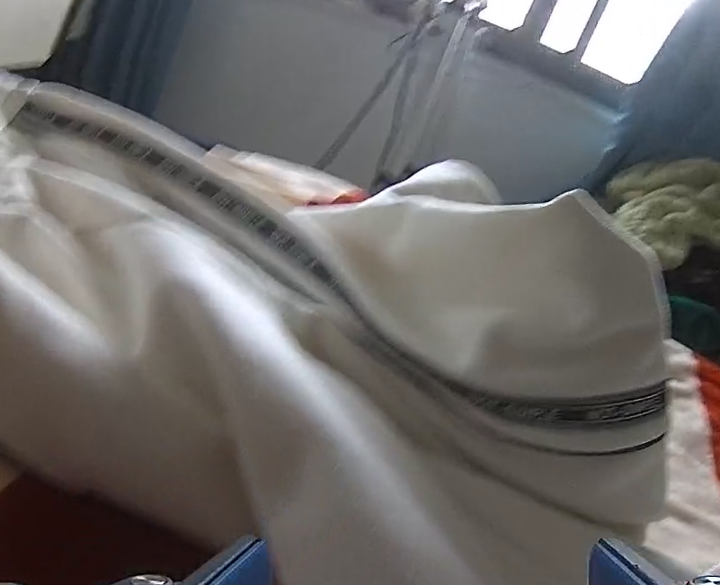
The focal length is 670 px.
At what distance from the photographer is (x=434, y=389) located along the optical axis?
1.025ft

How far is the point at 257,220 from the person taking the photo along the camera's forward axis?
37.1 cm

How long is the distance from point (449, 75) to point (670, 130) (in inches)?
22.35

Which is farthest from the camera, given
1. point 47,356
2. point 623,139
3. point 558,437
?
point 623,139

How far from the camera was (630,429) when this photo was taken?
0.287 metres

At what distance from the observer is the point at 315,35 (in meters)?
1.714

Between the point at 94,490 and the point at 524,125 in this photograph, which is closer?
the point at 94,490

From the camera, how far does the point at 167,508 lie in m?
0.237

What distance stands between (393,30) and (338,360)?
1.533m

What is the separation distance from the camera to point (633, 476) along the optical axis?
0.985ft

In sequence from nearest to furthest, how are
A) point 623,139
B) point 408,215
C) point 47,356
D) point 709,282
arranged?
1. point 47,356
2. point 408,215
3. point 709,282
4. point 623,139

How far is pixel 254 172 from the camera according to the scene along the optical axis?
0.601 metres

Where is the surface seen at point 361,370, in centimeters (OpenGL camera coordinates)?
(0.1, -3.8, -32.4)

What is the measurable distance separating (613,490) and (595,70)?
1.645 meters

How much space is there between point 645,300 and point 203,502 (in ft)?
0.675

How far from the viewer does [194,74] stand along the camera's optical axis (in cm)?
178.8

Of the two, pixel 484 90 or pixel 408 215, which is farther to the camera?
pixel 484 90

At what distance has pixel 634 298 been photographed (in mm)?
283

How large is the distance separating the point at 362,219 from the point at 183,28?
5.376 feet

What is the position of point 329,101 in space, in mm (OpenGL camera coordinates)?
(-88, 511, -1746)

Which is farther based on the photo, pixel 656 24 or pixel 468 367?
pixel 656 24

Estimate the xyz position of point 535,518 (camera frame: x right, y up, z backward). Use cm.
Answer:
(7.9, -10.2, -28.8)

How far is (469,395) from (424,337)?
3.5 cm
